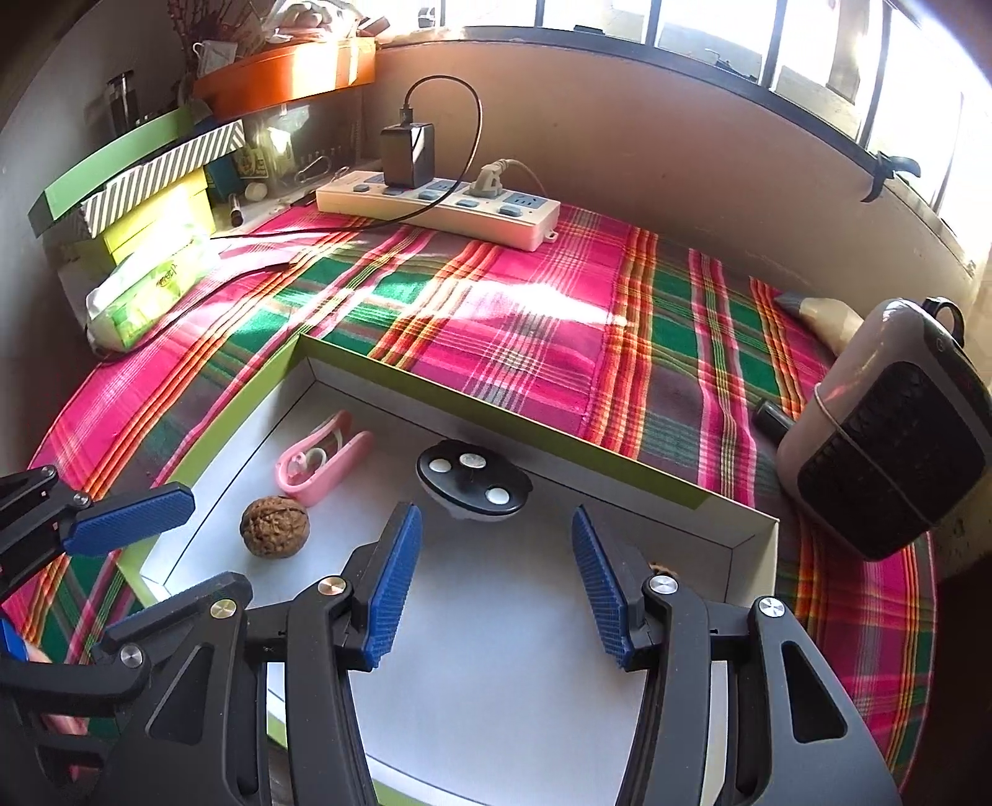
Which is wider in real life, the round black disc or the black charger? the black charger
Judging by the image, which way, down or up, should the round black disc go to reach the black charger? up
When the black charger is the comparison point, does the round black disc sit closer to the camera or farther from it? closer
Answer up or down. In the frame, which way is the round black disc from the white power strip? down
